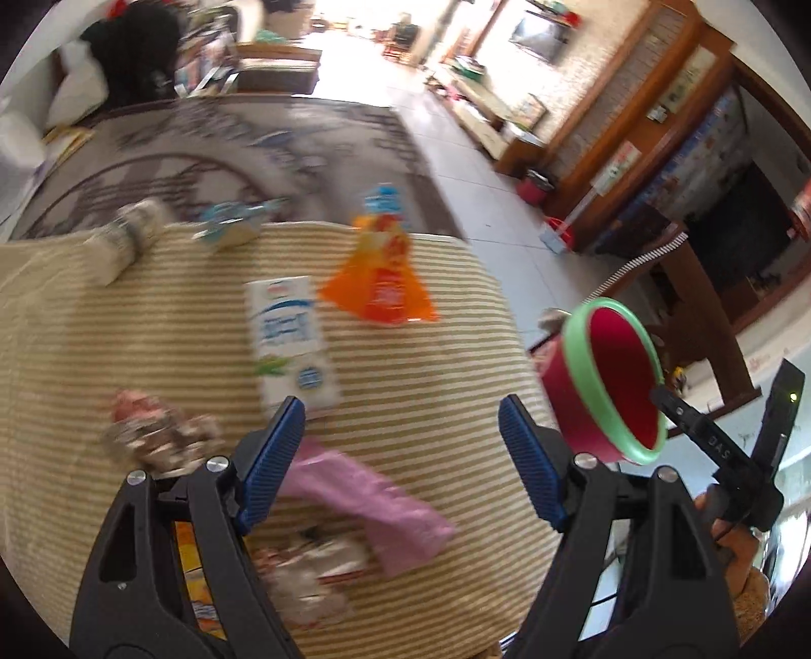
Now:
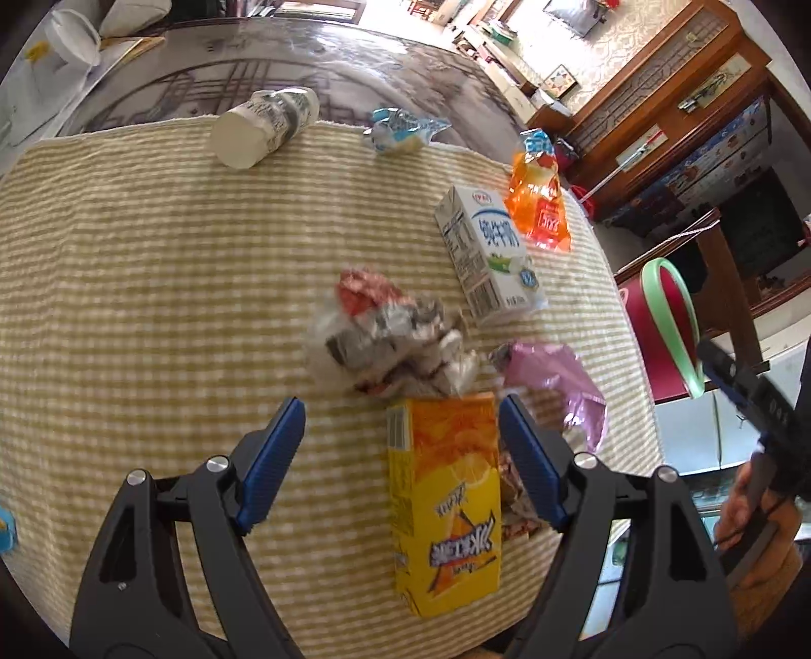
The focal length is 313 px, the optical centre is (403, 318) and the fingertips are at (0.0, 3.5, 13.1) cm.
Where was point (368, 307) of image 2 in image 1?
[120, 419]
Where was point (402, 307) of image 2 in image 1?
[140, 421]
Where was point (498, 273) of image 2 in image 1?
[268, 377]
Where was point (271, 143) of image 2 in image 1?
[120, 262]
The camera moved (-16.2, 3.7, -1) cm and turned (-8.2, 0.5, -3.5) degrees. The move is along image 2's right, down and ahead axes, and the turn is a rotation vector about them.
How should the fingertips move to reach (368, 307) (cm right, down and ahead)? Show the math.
Match in image 1: (120, 419)
Lens distortion: too large to triangulate
Estimated depth ≈ 13.9 cm
Right of the camera = (x - centre x) × depth / focal length = (368 - 403) × 13.9 / 313 = -1.6 cm
Down from the camera = (y - centre y) × depth / focal length = (307 - 318) × 13.9 / 313 = -0.5 cm
Offset = (right, down, depth) - fingertips = (-1.6, -0.5, 13.9) - (0.0, 3.5, 13.1) = (-1.6, -4.0, 0.8) cm
Between the fingers? no
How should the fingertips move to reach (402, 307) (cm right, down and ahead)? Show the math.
Match in image 1: (140, 421)
Lens distortion: too large to triangulate
Estimated depth ≈ 14.3 cm
Right of the camera = (x - centre x) × depth / focal length = (402 - 403) × 14.3 / 313 = 0.0 cm
Down from the camera = (y - centre y) × depth / focal length = (307 - 318) × 14.3 / 313 = -0.5 cm
Offset = (right, down, depth) - fingertips = (0.0, -0.5, 14.3) - (0.0, 3.5, 13.1) = (0.0, -4.0, 1.2) cm
Between the fingers? no
